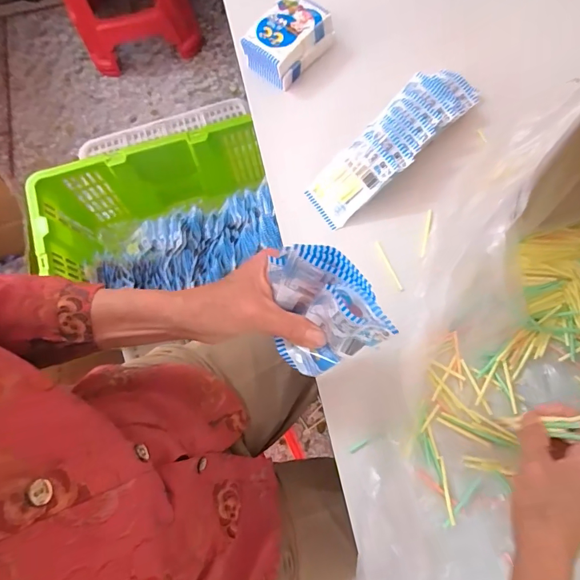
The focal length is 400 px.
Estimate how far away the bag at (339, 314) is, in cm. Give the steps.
Endpoints: (286, 247), (347, 357)
True size: about 9.1 cm
Size in the image = sqrt((347 - 286)^2 + (357 - 247)^2) = 126 px
Distance = focal length * true size / size in the image = 400 * 9.1 / 126 = 28.9 cm
